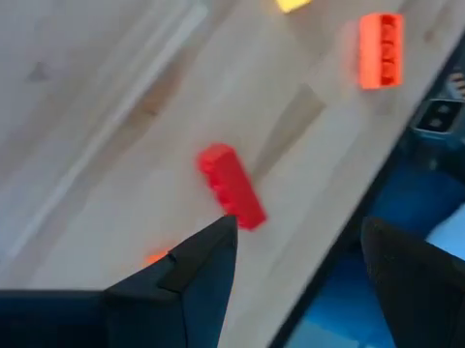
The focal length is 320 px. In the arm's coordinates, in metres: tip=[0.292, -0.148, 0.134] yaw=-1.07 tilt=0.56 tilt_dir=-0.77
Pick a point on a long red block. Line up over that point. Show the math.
Long red block: pixel (221, 168)
Where the gripper would land: (186, 169)
Gap right in the picture ≈ 0.018 m
Gap up in the picture ≈ 0.004 m
Picture right, in the arm's axes = (cos(yaw), sin(yaw)) = (cos(-1.07), sin(-1.07)) = (0.480, -0.877)
Picture up, in the arm's axes = (-sin(yaw), cos(yaw)) = (0.877, 0.480)
Move = gap right * picture right + gap up * picture up = 0.018 * (0.480, -0.877) + 0.004 * (0.877, 0.480) = (0.012, -0.014) m
New position = tip + move = (0.292, -0.148) + (0.012, -0.014) = (0.304, -0.162) m
Length of the move = sqrt(0.012^2 + (-0.014)^2) = 0.018 m
Lined up before moving (within 0.02 m)? 0.018 < 0.02, so yes
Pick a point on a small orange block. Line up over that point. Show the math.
Small orange block: pixel (381, 35)
Where the gripper would land: (186, 169)
Gap right in the picture ≈ 0.173 m
Gap up in the picture ≈ 0.112 m
Picture right, in the arm's axes = (cos(yaw), sin(yaw)) = (cos(-1.07), sin(-1.07)) = (0.480, -0.877)
Picture up, in the arm's axes = (-sin(yaw), cos(yaw)) = (0.877, 0.480)
Move = gap right * picture right + gap up * picture up = 0.173 * (0.480, -0.877) + 0.112 * (0.877, 0.480) = (0.181, -0.098) m
New position = tip + move = (0.292, -0.148) + (0.181, -0.098) = (0.473, -0.246) m
Length of the move = sqrt(0.181^2 + (-0.098)^2) = 0.206 m
Lined up before moving (within 0.02 m)? 0.206 >= 0.02, so no
